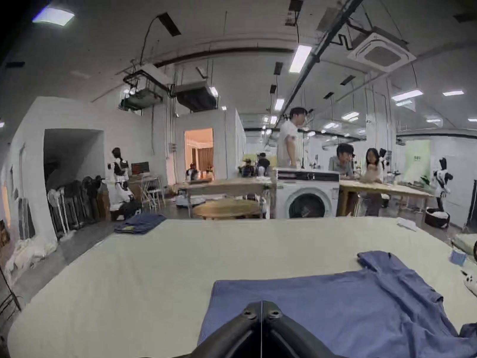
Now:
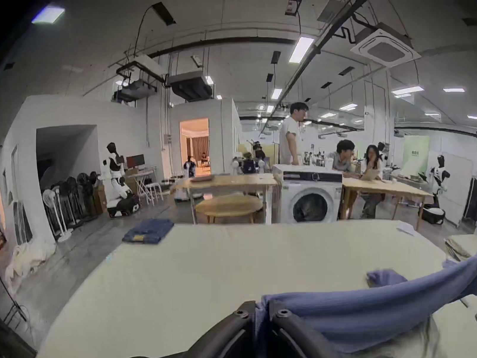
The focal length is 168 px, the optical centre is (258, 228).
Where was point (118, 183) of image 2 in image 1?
[122, 187]
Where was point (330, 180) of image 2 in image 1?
[326, 179]
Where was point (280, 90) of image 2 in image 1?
[282, 100]
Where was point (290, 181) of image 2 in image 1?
[284, 181]
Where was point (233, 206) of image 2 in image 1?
[230, 208]
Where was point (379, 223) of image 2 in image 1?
[378, 219]
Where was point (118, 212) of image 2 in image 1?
[121, 216]
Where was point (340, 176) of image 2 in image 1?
[337, 176]
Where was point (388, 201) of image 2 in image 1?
[391, 208]
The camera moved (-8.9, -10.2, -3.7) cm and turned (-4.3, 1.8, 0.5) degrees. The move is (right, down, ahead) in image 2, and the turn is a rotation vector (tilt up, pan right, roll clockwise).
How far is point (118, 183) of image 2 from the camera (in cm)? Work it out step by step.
In image 1: (122, 187)
Lens distortion: too large to triangulate
Depth ≈ 252.6 cm
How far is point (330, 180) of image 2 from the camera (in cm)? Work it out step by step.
In image 1: (326, 179)
Lens distortion: too large to triangulate
Depth ≈ 138.1 cm
